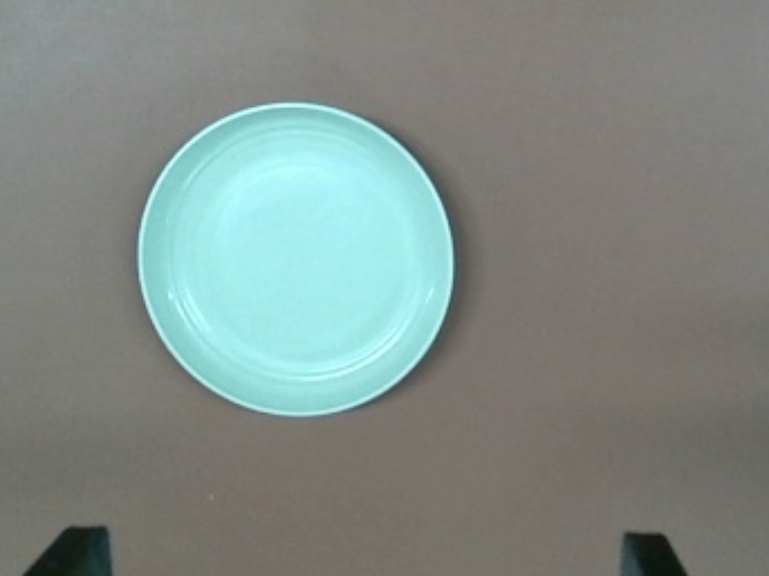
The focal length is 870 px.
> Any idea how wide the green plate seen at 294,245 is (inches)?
7.8 inches.
